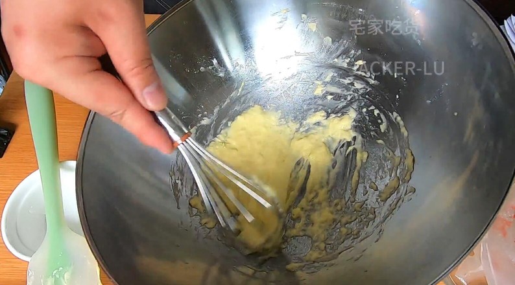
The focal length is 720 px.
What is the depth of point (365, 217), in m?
0.645
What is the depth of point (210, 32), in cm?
69.3
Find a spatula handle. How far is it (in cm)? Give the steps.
Position in the image: (45, 150)
Edge pixels: (36, 84), (56, 229)
Span in the image = √((56 - 36)² + (229 - 84)²) = 146 px
Physical span ≈ 12.1 cm
Depth = focal length · physical span / span in the image = 720 · 12.1 / 146 = 59.7 cm
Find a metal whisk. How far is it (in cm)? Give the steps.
Position in the image: (209, 177)
Edge pixels: (157, 112), (253, 219)
Span in the image = √((253 - 157)² + (219 - 112)²) = 144 px
Physical span ≈ 12.9 cm
Depth = focal length · physical span / span in the image = 720 · 12.9 / 144 = 64.5 cm
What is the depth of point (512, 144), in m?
0.578
